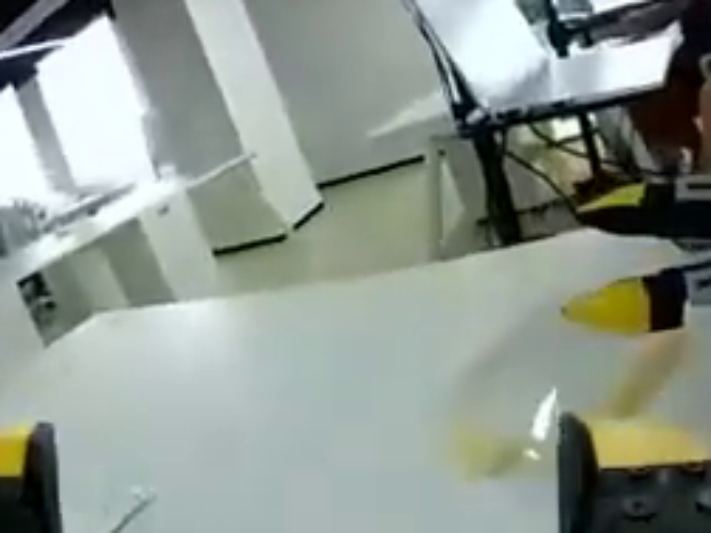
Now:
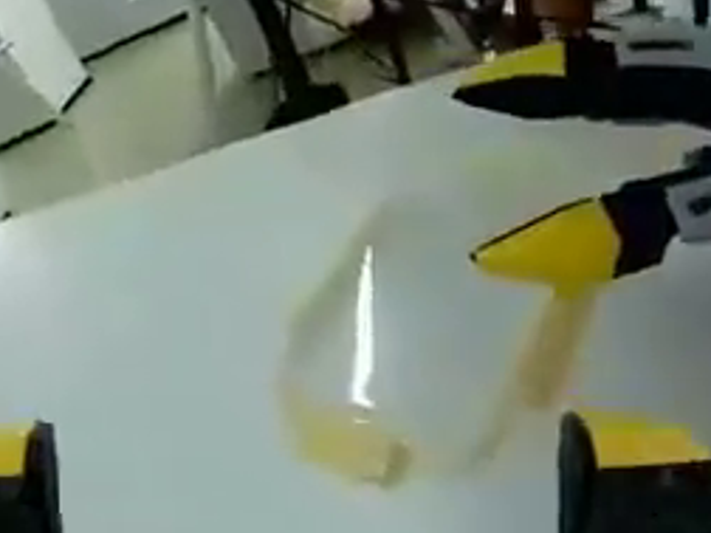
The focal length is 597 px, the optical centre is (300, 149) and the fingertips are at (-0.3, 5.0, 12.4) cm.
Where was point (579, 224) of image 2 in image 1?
[625, 292]
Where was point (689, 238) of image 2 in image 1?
[696, 302]
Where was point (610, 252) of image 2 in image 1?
[644, 311]
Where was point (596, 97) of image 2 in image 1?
[660, 221]
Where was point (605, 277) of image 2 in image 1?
[644, 331]
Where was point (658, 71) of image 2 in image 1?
[697, 195]
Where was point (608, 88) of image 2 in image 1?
[668, 215]
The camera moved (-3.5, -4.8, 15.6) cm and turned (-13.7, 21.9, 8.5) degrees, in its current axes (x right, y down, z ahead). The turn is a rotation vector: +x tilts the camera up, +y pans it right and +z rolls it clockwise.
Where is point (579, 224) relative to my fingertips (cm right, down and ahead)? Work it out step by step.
In image 1: (625, 292)
Lens distortion: too large to triangulate
Estimated depth ≈ 18.0 cm
Right of the camera ≈ 9.2 cm
Down from the camera ≈ 2.5 cm
From the fingertips = (right, down, depth) - fingertips = (9.2, 2.5, 18.0) - (-0.3, 5.0, 12.4) = (9.5, -2.5, 5.6) cm
Would closing now pinch that exact spot? no
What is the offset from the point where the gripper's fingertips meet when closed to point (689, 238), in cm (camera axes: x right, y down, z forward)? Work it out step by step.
In image 1: (696, 302)
Lens distortion: too large to triangulate
Estimated depth ≈ 16.5 cm
Right of the camera ≈ 12.9 cm
Down from the camera ≈ 2.9 cm
From the fingertips = (right, down, depth) - fingertips = (12.9, 2.9, 16.5) - (-0.3, 5.0, 12.4) = (13.2, -2.1, 4.1) cm
Would closing now pinch that exact spot? no
